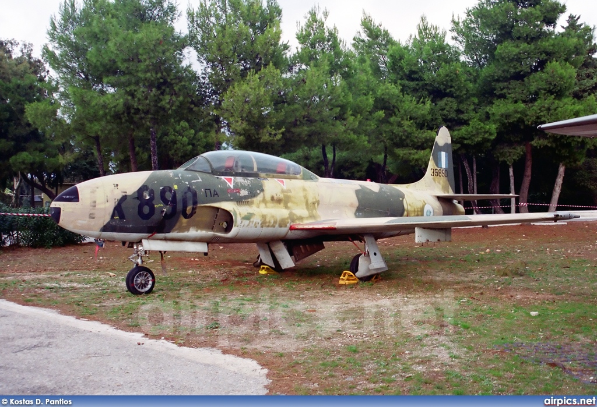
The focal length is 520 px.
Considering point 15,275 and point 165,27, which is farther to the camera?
point 165,27

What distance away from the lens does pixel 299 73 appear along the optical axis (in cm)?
2234

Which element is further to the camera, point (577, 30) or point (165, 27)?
point (577, 30)

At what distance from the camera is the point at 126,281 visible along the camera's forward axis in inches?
377

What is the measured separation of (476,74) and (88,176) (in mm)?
27878

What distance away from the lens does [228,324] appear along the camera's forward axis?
7.42m

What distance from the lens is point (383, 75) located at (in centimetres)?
3312

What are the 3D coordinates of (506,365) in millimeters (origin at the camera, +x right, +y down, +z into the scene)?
(2144, 1673, 5312)

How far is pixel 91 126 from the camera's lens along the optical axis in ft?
67.9

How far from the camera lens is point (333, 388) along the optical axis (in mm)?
4801

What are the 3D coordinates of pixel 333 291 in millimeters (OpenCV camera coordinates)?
(701, 1749, 10258)

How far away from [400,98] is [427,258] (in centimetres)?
1358

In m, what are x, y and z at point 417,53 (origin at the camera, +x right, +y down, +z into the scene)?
(6.28, -7.93, 27.33)

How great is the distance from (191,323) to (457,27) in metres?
27.1

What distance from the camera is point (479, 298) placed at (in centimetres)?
888

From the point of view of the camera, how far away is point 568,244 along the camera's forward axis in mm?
16797

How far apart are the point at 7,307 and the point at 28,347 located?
291 centimetres

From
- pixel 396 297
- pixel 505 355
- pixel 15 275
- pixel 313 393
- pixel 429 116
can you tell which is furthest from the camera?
pixel 429 116

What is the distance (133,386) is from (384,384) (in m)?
2.35

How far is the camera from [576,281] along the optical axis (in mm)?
10289

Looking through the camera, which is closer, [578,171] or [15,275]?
[15,275]

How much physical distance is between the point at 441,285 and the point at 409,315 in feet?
9.54

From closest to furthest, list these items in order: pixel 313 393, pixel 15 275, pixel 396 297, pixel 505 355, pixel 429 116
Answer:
pixel 313 393
pixel 505 355
pixel 396 297
pixel 15 275
pixel 429 116
